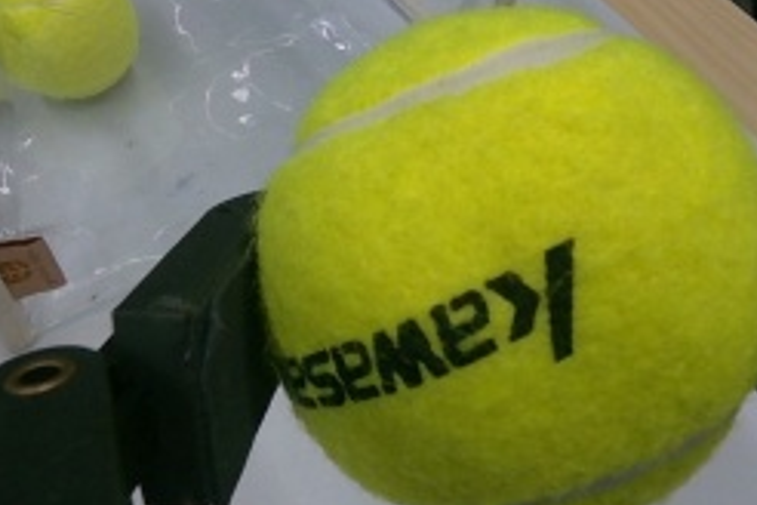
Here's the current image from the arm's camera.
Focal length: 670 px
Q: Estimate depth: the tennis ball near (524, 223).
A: Around 0.064 m.
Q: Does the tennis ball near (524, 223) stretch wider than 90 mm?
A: No.
